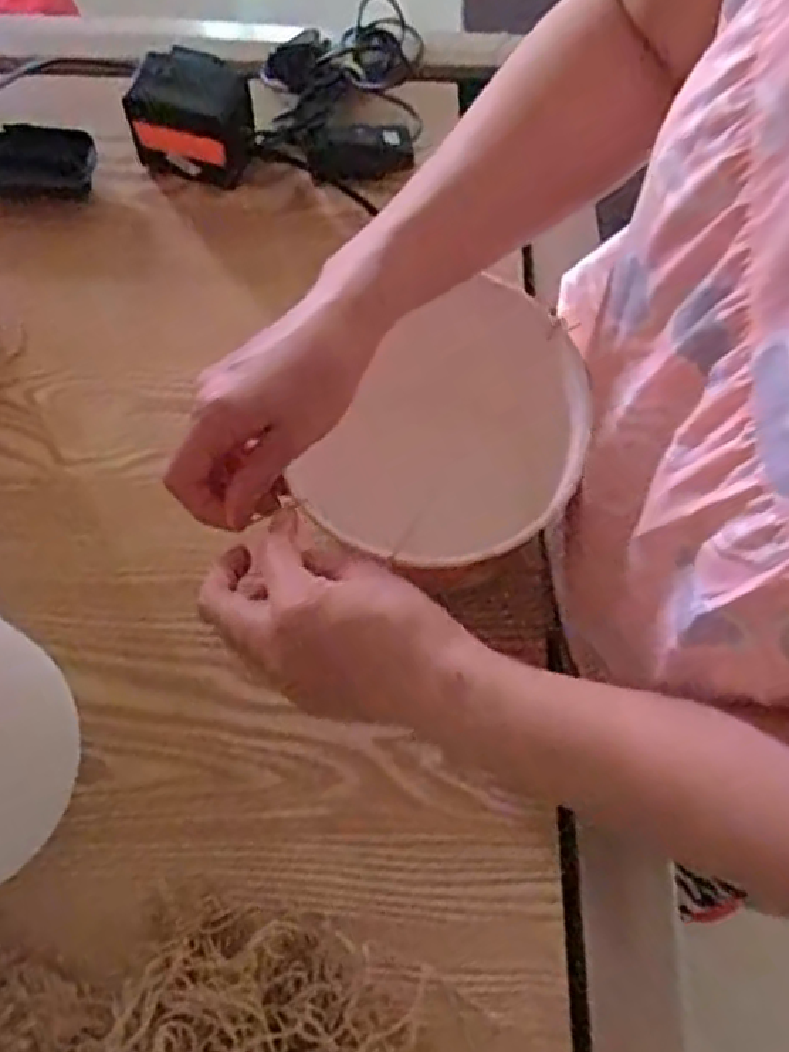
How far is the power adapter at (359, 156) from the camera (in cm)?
67.4
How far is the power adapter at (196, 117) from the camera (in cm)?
66.2
